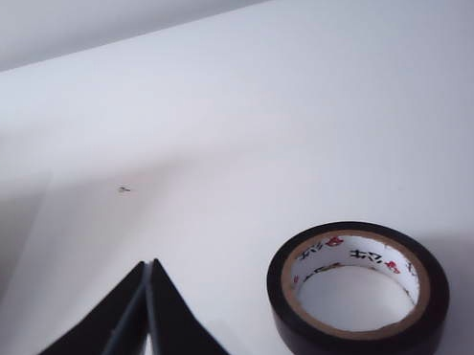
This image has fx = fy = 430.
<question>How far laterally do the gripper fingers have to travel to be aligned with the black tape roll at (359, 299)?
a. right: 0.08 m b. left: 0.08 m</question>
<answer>a. right: 0.08 m</answer>
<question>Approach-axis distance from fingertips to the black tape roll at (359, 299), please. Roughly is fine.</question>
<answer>0.03 m</answer>
